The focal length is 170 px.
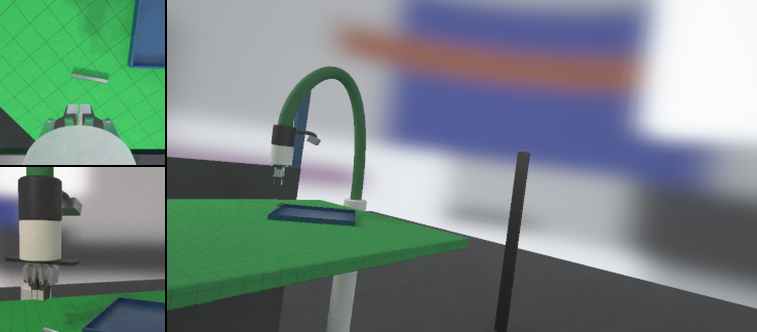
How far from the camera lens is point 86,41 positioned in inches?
8.38

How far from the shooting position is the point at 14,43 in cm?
21.3

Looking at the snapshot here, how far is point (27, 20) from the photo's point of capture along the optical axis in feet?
0.668

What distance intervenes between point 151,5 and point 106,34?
2.29 inches

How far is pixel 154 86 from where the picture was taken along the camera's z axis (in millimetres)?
234

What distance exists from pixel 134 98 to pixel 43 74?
12.9 centimetres

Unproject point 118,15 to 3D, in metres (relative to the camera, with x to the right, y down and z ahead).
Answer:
(0.042, -0.079, 0.203)

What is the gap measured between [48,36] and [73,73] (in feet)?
0.181

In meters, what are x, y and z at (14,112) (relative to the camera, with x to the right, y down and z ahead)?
(-0.099, 0.044, 0.246)

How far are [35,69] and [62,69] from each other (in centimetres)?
3.7

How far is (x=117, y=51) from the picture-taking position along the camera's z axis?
0.714 ft

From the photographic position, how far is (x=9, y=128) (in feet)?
1.598

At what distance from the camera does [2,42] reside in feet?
0.695

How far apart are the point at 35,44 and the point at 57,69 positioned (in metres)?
0.042

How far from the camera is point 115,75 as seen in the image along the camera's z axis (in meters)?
0.228

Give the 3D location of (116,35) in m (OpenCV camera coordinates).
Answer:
(0.042, -0.057, 0.211)

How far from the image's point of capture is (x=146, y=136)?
26.2 centimetres
